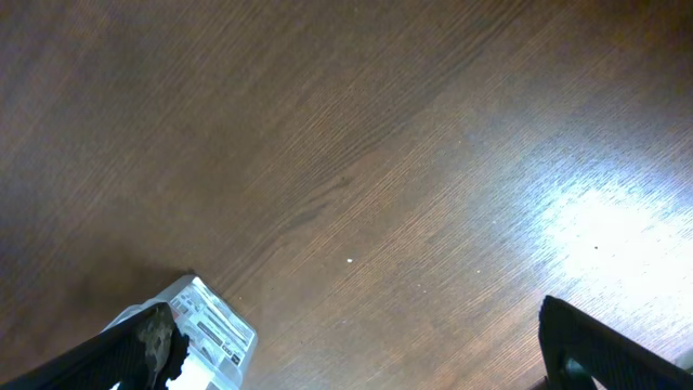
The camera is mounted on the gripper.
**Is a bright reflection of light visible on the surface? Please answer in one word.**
Yes

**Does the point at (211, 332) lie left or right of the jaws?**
left

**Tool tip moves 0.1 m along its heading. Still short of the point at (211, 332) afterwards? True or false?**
true

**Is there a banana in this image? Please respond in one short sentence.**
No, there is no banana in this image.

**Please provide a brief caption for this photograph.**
Gripper above a brown wood-grain surface

